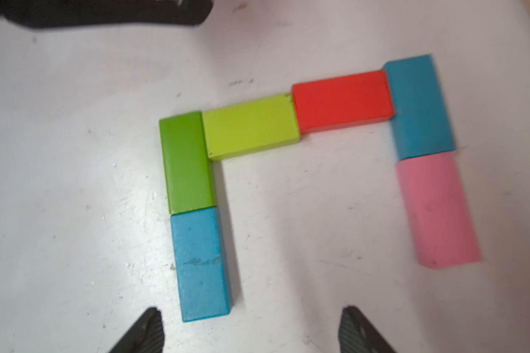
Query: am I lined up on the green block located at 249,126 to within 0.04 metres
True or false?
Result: true
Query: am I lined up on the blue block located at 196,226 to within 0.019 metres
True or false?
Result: false
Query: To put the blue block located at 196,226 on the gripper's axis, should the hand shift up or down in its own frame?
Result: In the end effector's frame, the vertical direction toward the blue block located at 196,226 is down.
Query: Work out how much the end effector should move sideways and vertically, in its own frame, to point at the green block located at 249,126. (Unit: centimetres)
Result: Move the gripper 0.6 centimetres left and 2.5 centimetres up.
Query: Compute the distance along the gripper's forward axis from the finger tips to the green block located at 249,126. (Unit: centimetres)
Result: 10.7 centimetres more.
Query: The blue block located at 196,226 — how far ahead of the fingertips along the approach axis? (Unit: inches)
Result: About 3.0 inches.
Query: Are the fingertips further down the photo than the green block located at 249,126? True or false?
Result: True.
